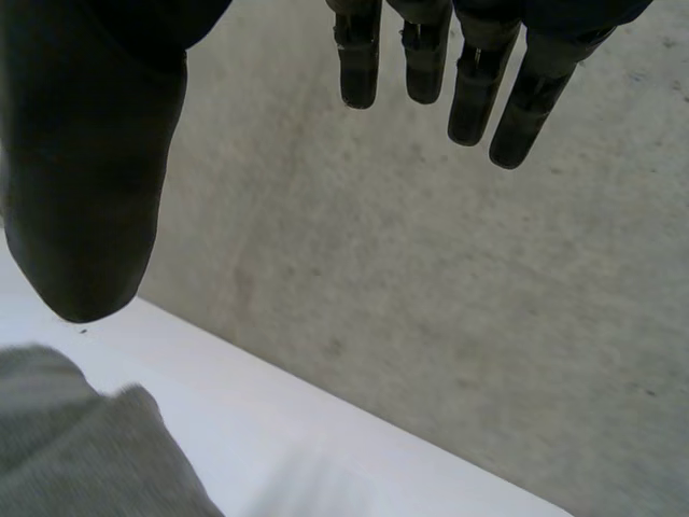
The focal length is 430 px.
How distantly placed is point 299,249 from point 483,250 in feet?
0.921

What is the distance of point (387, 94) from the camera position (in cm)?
63.8

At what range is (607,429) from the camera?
1.983 feet

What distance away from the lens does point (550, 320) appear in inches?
24.06

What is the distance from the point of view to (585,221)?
0.594 meters

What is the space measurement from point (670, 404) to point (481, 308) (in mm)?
285

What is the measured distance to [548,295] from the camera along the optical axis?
61.0 centimetres

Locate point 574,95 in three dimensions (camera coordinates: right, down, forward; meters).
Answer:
(0.327, -0.224, 0.589)

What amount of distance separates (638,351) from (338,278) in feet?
1.447

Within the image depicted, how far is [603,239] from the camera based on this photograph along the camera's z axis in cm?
59.1

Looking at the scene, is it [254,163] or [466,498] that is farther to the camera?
[254,163]

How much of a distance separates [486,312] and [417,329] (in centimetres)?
10.5

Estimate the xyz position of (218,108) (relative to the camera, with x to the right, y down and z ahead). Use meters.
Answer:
(-0.201, -0.240, 0.691)

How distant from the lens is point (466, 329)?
0.635 meters

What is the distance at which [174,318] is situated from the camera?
0.711m

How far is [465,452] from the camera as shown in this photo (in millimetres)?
645

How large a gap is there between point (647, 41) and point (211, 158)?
654 mm

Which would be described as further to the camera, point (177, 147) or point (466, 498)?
point (177, 147)

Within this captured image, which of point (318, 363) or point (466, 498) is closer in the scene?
point (466, 498)

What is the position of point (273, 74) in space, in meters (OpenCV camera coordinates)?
(-0.106, -0.286, 0.670)

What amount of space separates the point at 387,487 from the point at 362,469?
1.45 inches
